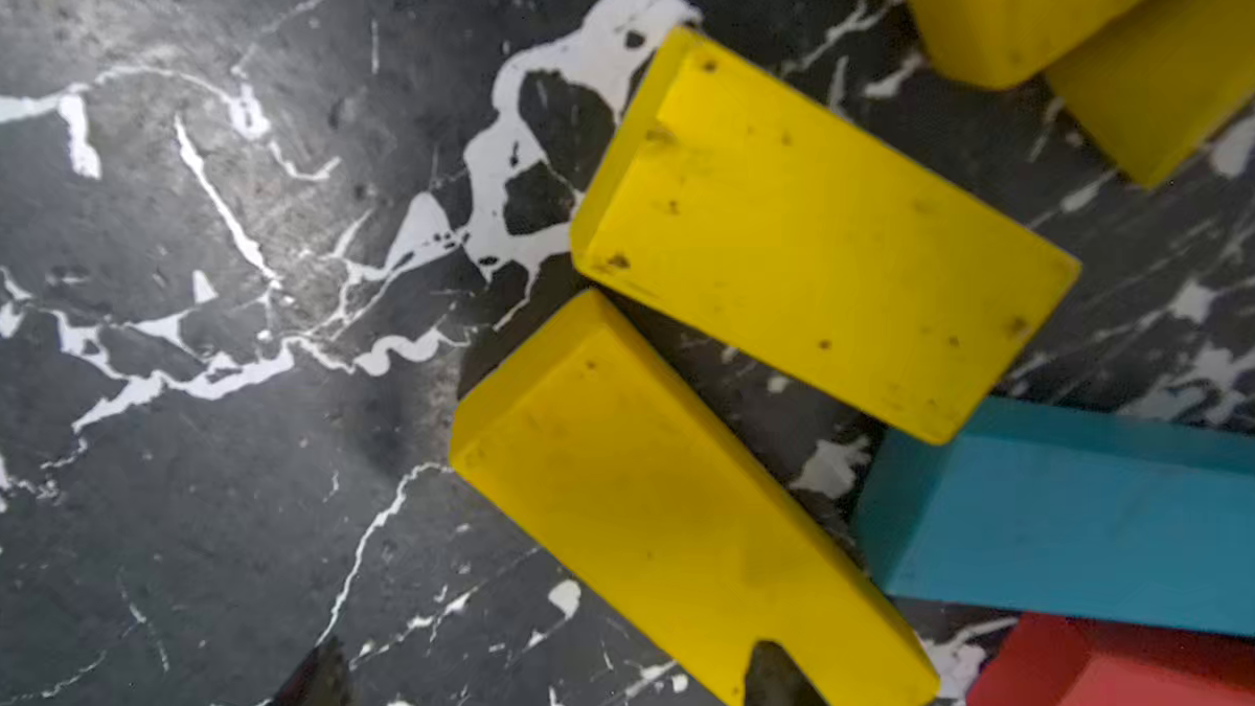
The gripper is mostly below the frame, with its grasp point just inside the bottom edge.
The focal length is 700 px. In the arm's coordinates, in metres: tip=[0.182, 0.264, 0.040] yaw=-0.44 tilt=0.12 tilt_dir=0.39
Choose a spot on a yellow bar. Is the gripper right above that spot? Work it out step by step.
Yellow bar: at (662, 504)
Going straight down, the gripper lands at: (542, 525)
Gap right in the image ~ 0.016 m
Gap up in the image ~ 0.017 m
Image right, in the arm's axes = (cos(yaw), sin(yaw)) = (cos(-0.44), sin(-0.44)) = (0.905, -0.426)
Image up, in the arm's axes = (-sin(yaw), cos(yaw)) = (0.426, 0.905)
Move = gap right * image right + gap up * image up = 0.016 * (0.905, -0.426) + 0.017 * (0.426, 0.905) = (0.022, 0.009) m
Goal = tip + move = (0.182, 0.264) + (0.022, 0.009) = (0.204, 0.273) m
Length of the move = sqrt(0.022**2 + 0.009**2) = 0.024 m
Lined up (within 0.02 m)? 0.024 >= 0.02, so no
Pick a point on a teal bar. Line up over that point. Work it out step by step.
Teal bar: at (1153, 513)
Going straight down, the gripper lands at: (542, 525)
Gap right in the image ~ 0.092 m
Gap up in the image ~ 0.013 m
Image right, in the arm's axes = (cos(yaw), sin(yaw)) = (cos(-0.44), sin(-0.44)) = (0.905, -0.426)
Image up, in the arm's axes = (-sin(yaw), cos(yaw)) = (0.426, 0.905)
Move = gap right * image right + gap up * image up = 0.092 * (0.905, -0.426) + 0.013 * (0.426, 0.905) = (0.089, -0.027) m
Goal = tip + move = (0.182, 0.264) + (0.089, -0.027) = (0.271, 0.237) m
Length of the move = sqrt(0.089**2 + (-0.027)**2) = 0.093 m
Lined up to begin with (within 0.02 m)? 0.093 >= 0.02, so no
